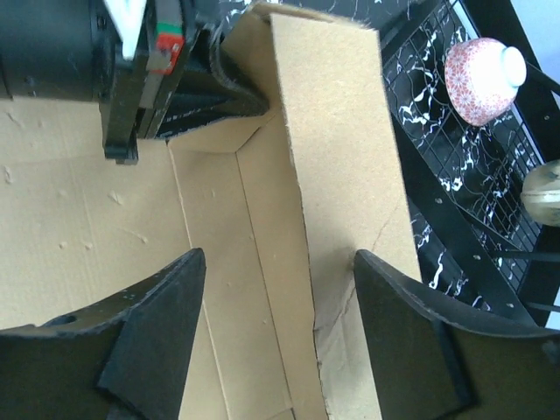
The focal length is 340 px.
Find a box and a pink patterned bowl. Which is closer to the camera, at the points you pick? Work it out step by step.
Box: pixel (263, 238), depth ≈ 30.0 cm
Pink patterned bowl: pixel (485, 70), depth ≈ 41.7 cm
Depths: 30.0 < 41.7
Answer: box
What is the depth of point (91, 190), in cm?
25.5
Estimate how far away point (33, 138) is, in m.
0.239
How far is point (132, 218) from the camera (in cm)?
26.7
